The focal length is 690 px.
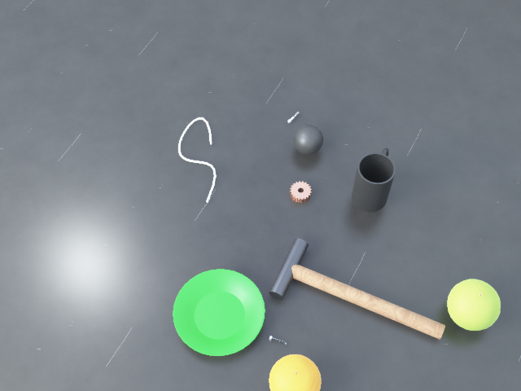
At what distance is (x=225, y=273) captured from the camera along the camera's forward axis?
3.889 ft

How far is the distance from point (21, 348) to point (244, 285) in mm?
381

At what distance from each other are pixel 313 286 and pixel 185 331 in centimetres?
22.8

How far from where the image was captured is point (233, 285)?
3.881 feet

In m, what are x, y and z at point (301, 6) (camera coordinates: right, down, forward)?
(0.091, -0.419, 1.535)

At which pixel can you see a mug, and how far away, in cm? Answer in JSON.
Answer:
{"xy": [374, 172], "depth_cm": 126.4}

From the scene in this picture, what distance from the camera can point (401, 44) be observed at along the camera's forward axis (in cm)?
147.5

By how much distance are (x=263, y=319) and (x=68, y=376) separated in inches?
12.83

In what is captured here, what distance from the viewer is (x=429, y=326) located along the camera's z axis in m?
1.13

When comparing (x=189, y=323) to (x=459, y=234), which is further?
(x=459, y=234)

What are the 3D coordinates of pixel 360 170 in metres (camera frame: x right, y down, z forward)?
(0.179, -0.044, 1.242)

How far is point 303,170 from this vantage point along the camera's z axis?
131.4 cm

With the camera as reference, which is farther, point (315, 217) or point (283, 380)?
point (315, 217)

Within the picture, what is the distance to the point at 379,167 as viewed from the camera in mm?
1246

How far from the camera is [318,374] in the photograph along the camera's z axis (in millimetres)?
1059

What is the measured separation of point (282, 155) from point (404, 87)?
11.83 inches

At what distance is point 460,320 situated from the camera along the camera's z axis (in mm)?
1110

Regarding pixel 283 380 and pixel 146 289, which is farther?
pixel 146 289
